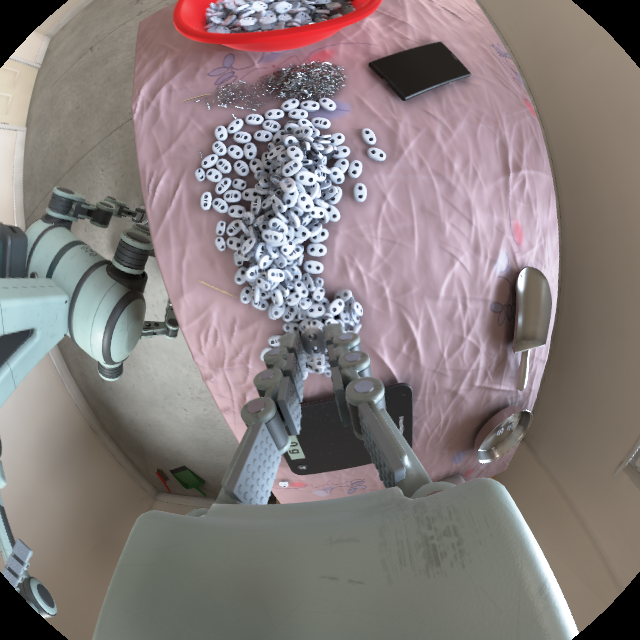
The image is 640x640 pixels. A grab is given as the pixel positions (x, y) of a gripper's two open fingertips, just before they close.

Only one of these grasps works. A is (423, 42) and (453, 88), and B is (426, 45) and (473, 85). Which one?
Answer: A

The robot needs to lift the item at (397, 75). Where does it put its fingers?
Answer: [[402, 47], [444, 92]]

